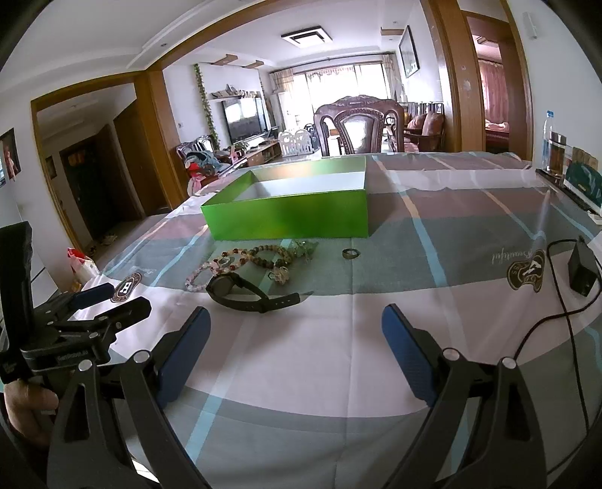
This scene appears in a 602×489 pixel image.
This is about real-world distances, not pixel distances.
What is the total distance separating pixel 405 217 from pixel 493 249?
157 millimetres

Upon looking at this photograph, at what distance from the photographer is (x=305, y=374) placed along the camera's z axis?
0.570 feet

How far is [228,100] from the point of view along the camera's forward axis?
3.858 metres

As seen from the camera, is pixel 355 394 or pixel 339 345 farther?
pixel 339 345

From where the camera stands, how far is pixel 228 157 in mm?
3364

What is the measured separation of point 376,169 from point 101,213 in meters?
5.005

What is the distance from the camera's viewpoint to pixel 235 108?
13.394ft

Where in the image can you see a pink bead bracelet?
[199, 277]

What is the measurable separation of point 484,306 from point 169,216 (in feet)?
2.451

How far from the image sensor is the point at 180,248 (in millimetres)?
419

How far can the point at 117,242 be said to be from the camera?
292.6 cm

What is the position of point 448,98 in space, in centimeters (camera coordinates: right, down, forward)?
(146.0, -142.0, 155.1)

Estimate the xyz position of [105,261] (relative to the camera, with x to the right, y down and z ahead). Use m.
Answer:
(-2.732, 0.244, 2.442)

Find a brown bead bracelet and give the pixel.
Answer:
(269, 254)

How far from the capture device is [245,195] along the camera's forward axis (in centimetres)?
51.0

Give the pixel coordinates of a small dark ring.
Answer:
(351, 254)

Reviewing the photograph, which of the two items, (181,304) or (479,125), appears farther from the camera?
(479,125)

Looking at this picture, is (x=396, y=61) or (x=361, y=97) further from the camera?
(x=396, y=61)

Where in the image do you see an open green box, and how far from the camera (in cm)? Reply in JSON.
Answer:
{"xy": [290, 216], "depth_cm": 33.7}

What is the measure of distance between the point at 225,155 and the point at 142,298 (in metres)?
3.669

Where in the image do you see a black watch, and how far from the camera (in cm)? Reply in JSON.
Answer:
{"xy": [245, 290], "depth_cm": 28.2}

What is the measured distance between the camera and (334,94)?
492.5cm
